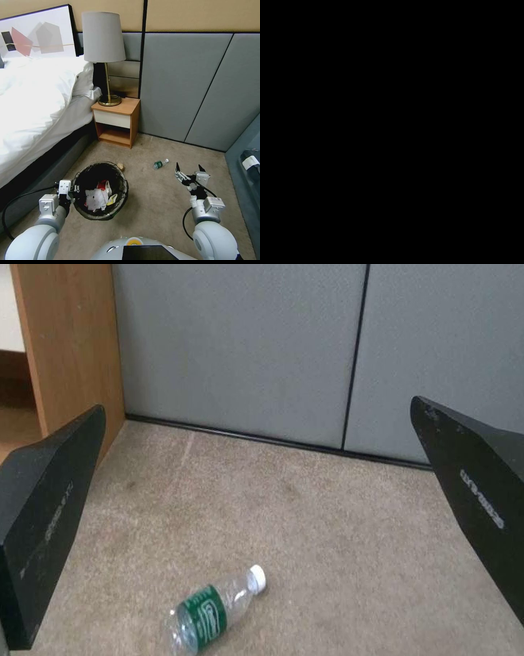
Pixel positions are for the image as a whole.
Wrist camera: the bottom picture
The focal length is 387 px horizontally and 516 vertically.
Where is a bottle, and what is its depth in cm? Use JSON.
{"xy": [213, 611], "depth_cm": 56.4}
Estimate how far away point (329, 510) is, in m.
0.781
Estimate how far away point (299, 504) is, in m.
0.790
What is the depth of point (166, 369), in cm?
92.3
